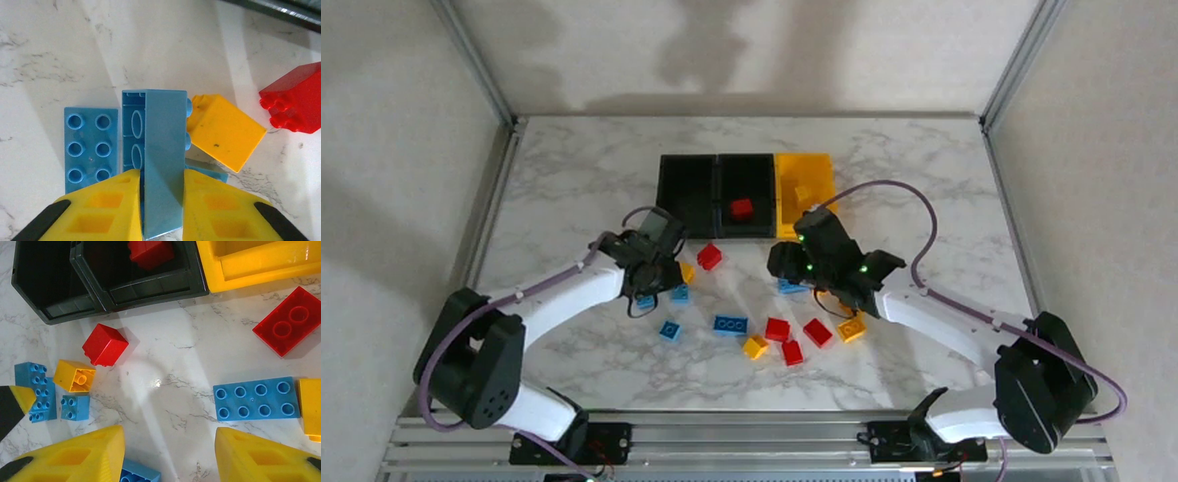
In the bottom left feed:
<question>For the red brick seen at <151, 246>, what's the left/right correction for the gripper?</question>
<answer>2.1cm left</answer>
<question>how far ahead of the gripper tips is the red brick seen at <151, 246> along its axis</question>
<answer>17.7cm</answer>
